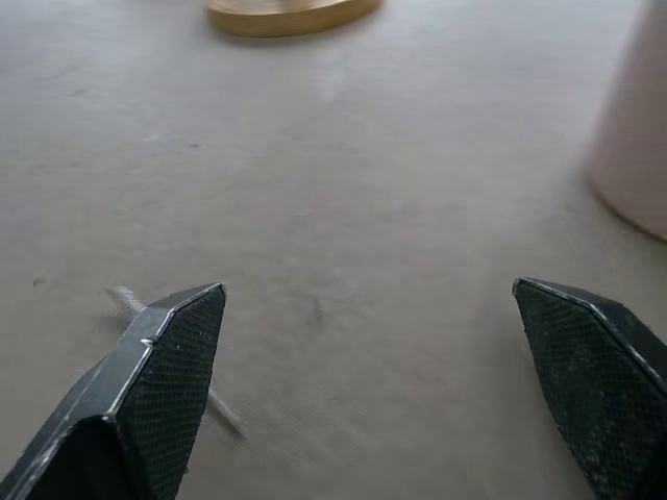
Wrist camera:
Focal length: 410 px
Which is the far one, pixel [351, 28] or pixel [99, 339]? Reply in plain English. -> Checking pixel [351, 28] against pixel [99, 339], the farther from the camera turns out to be pixel [351, 28].
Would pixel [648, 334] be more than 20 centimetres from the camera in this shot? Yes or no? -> no
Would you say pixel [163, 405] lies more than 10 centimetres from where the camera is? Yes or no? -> no
